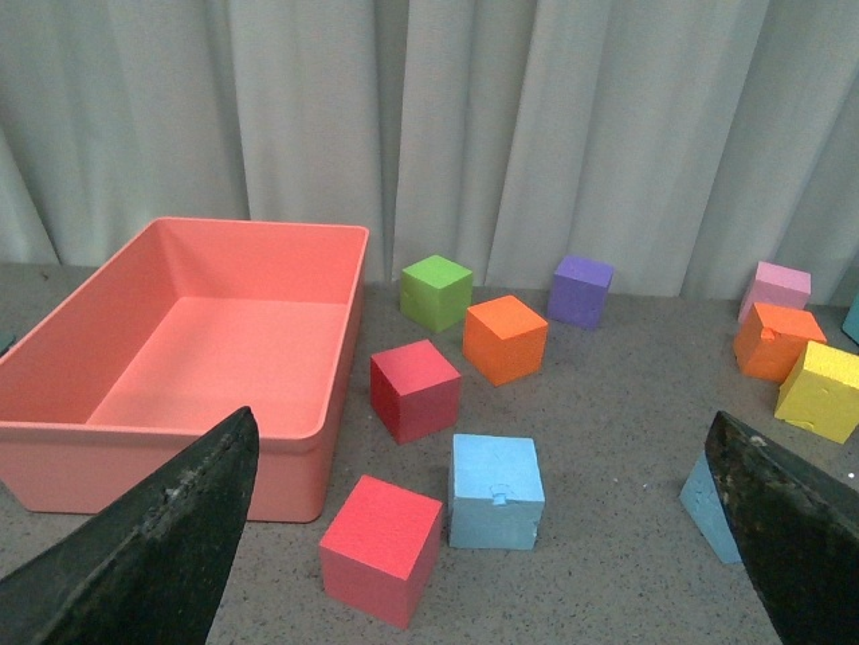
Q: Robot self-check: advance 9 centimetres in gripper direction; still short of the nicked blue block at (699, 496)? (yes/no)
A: Yes.
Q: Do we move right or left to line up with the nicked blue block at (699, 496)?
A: Right.
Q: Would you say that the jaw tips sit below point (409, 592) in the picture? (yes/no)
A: No.
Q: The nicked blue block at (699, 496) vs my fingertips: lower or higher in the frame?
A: Lower.
